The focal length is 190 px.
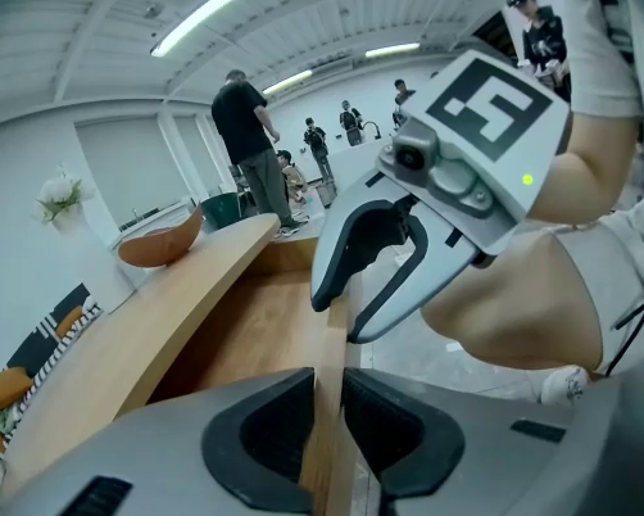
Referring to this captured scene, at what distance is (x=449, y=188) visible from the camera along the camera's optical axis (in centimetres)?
9.5

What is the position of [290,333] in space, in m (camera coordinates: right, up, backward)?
(-0.040, -0.095, -0.233)

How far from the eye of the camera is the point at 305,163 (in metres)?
5.161

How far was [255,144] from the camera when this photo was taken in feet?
4.673

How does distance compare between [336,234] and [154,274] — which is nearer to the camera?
[336,234]

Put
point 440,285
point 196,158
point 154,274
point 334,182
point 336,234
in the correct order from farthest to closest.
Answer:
point 196,158, point 334,182, point 154,274, point 336,234, point 440,285

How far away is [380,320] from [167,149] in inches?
156.25

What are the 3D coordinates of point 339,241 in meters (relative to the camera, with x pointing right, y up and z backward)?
(0.012, 0.011, -0.136)

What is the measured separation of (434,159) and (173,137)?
3.986 meters

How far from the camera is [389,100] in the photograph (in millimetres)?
3953

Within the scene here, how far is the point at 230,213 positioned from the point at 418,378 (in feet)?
10.128

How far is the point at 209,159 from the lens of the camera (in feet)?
11.286

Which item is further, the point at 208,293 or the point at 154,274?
the point at 154,274

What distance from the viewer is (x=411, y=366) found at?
45.3cm

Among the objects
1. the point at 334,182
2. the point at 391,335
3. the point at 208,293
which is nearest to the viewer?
the point at 208,293

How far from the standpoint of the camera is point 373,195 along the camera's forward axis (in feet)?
0.432

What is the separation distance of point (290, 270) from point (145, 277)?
387 millimetres

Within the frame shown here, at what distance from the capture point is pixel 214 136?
347.5cm

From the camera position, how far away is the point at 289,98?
4.216 metres

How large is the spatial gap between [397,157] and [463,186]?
0.141ft

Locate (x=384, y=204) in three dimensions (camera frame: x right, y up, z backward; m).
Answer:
(0.042, 0.036, -0.126)

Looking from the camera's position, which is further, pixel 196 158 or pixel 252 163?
pixel 196 158

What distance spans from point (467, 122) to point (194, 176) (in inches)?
152.29
